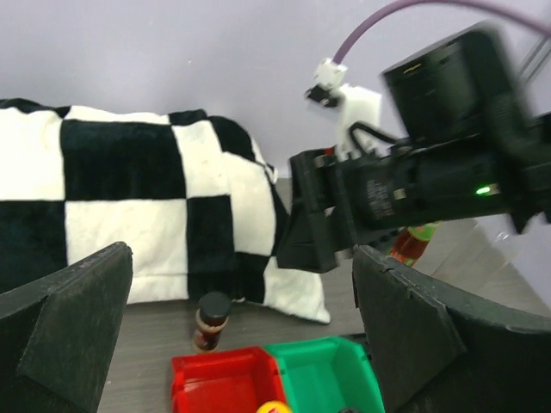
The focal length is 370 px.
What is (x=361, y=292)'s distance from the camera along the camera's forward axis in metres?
0.14

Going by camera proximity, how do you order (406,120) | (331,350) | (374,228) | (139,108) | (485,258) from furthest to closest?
(485,258), (139,108), (331,350), (374,228), (406,120)

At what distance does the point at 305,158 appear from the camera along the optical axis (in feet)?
1.00

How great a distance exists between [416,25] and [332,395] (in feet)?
2.16

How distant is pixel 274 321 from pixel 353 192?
34.1cm

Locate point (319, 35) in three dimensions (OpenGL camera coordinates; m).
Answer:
(0.078, 0.307, -0.676)

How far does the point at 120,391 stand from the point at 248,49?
22.47 inches

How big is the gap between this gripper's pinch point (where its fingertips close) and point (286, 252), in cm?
21.2

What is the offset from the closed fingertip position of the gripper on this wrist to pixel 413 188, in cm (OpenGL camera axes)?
(11.0, 3.2, -12.0)

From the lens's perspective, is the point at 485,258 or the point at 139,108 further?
the point at 485,258

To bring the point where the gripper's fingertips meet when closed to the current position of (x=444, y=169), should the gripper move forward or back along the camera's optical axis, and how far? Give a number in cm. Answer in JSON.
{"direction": "forward", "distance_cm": 10.3}

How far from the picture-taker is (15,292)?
3.50 inches

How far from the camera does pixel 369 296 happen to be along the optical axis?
0.437ft

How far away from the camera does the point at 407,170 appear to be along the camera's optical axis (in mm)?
272

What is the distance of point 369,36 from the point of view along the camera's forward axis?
0.70 metres

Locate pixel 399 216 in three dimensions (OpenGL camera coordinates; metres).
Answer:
(0.091, -0.007, -0.284)

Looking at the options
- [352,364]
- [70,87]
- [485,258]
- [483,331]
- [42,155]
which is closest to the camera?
[483,331]

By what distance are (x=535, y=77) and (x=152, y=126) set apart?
2.630ft

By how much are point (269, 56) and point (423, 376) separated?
0.66m

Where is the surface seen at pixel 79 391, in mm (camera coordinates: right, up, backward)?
(-55, -52, -99)

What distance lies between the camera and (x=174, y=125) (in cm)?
56.6

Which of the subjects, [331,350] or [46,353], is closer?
[46,353]

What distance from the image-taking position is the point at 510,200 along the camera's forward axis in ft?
0.76

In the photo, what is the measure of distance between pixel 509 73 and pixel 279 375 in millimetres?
375

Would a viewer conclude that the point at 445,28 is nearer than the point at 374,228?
No

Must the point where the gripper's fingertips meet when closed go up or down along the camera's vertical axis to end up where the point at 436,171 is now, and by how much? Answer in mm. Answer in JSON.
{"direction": "up", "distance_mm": 42}

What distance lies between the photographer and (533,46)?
0.81 m
